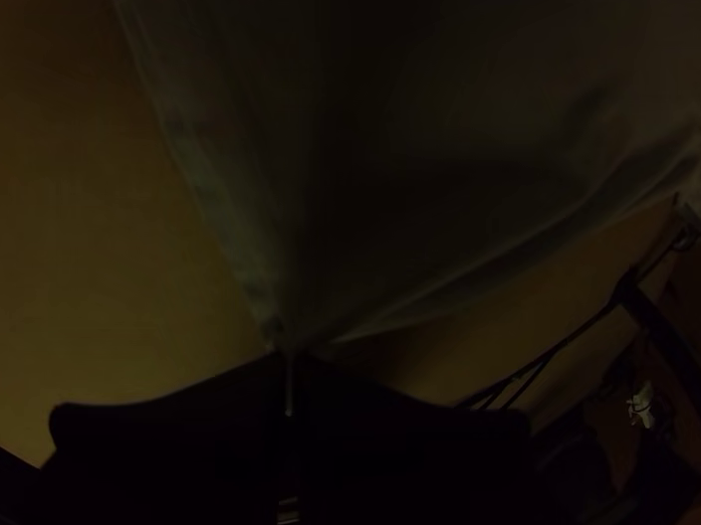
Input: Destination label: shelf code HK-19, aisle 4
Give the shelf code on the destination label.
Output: HK-19
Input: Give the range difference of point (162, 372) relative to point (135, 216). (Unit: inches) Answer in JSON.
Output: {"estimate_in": 1.8}
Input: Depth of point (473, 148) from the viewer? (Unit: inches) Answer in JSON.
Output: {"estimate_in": 4.6}
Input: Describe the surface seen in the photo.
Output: It is a plain yellowish-brown surface, dimly lit.
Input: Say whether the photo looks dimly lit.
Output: Yes, the photo is very dark overall.
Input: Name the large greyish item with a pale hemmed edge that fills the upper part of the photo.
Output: A piece of cloth
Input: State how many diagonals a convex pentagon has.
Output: A convex pentagon has five diagonals.
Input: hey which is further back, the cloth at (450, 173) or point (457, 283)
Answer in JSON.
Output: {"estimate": "point (457, 283)"}
